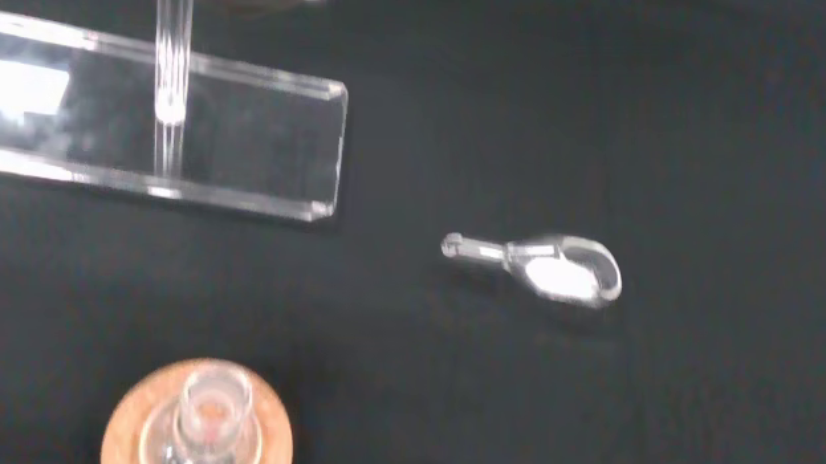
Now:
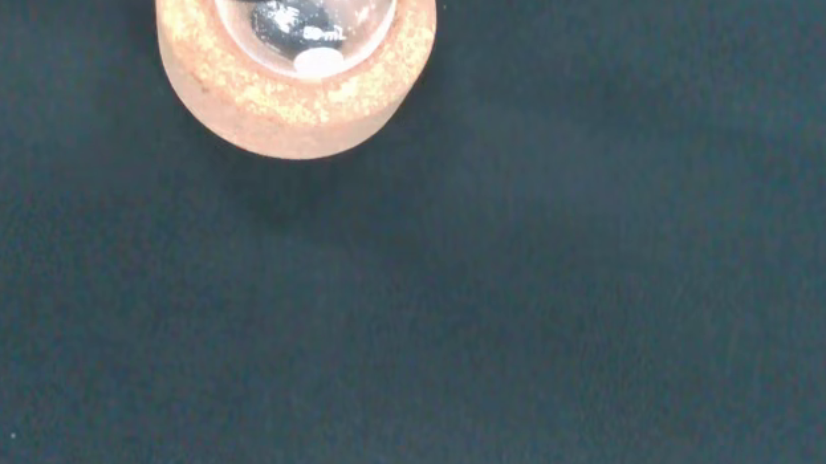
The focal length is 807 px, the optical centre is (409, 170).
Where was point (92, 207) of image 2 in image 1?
out of view
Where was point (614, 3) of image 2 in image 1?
[434, 412]
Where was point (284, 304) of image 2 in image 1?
out of view
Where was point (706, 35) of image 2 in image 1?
[503, 431]
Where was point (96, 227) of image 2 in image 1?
out of view
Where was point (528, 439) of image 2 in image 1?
out of view
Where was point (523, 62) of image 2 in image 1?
out of view
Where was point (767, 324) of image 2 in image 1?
out of view
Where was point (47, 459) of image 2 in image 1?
out of view
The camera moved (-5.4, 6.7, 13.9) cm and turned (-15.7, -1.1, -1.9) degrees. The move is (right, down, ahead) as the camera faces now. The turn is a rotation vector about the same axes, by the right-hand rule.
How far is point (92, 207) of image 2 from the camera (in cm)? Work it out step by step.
In image 1: out of view, so can't triangulate
Depth ≈ 22.3 cm
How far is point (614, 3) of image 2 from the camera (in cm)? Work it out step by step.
In image 1: (434, 412)
Lens distortion: small
Without the rotation = (434, 412) rotated by (15.7, 1.1, 1.9) degrees = (444, 185)
Shift in y = 185 - 3 = 182 px
Pixels from centre = 185 - 170 = 15 px
Depth = (focal length × move down - pixels from centre × move ahead) / shift = (807 × 6.7 - 15 × 13.9) / 182 = (5406.9 - 208.5) / 182 = 5198.4 / 182 = 28.6 cm
